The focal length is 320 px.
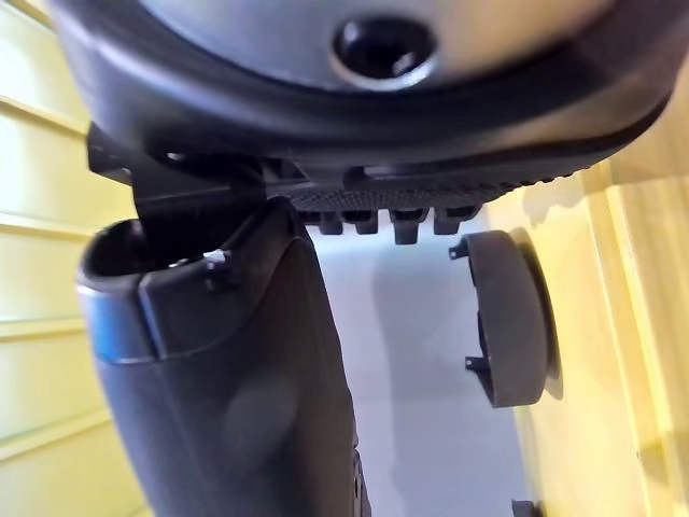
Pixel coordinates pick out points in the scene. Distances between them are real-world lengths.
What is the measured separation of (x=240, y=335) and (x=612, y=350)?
13.9 centimetres

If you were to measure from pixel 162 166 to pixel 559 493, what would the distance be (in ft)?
1.035

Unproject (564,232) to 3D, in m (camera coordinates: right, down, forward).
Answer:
(0.087, -0.013, 0.133)

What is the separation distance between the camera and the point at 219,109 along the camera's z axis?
49 millimetres

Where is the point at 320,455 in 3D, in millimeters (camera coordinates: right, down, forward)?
(-7, 44, 76)

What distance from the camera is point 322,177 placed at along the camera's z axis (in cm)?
6.7

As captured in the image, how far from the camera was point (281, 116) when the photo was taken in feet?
0.164

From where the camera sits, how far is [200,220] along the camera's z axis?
0.066 metres

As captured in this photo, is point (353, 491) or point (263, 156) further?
point (353, 491)

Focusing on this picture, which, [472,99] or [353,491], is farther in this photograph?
[353,491]

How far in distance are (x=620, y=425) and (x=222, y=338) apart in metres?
0.157

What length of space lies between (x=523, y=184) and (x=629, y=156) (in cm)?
5.6

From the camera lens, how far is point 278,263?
70 millimetres

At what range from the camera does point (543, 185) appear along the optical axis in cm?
14.7

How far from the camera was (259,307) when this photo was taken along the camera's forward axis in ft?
0.211

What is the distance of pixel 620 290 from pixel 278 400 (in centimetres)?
11.6

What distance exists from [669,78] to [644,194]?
0.059 metres

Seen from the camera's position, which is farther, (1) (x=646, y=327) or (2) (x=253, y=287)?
(1) (x=646, y=327)

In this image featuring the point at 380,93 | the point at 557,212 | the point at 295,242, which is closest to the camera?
the point at 380,93

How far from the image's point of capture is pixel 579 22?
0.139 ft

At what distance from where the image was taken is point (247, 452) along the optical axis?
6.6 centimetres

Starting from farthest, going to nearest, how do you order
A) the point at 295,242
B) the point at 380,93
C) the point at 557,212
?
the point at 557,212 > the point at 295,242 > the point at 380,93

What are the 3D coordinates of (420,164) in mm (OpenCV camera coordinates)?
(14, -19, 64)
